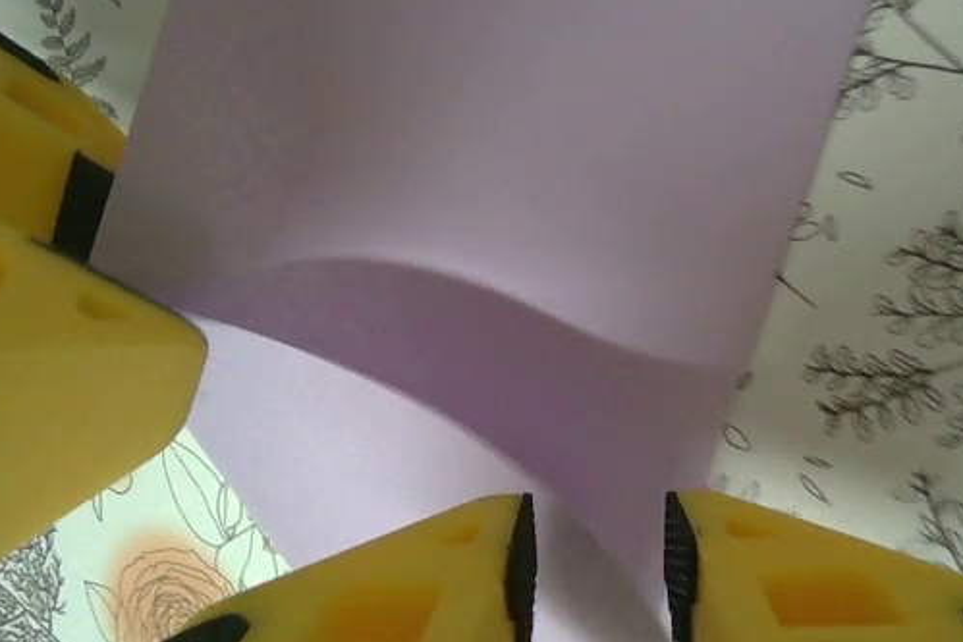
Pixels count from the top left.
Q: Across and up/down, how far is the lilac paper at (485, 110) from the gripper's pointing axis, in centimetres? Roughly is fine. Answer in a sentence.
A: It's 2 centimetres left and 4 centimetres up in the gripper's frame.
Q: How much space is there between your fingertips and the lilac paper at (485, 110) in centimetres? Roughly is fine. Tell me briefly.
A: 7 centimetres away.
